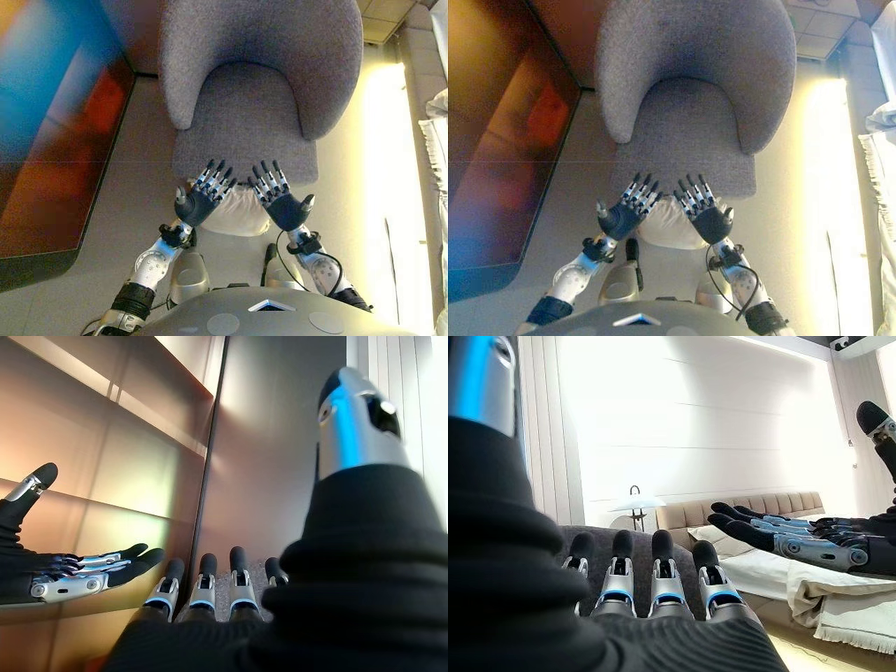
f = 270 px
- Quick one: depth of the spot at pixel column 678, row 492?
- 2.22 metres.
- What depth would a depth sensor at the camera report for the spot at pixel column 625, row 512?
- Maybe 1.93 metres.
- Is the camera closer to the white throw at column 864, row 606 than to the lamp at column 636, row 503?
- yep
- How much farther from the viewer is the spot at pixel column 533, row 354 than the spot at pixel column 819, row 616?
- Estimated 0.37 metres.
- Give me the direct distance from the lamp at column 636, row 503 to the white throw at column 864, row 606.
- That's roughly 1.29 metres.
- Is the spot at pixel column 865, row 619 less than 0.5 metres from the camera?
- nope
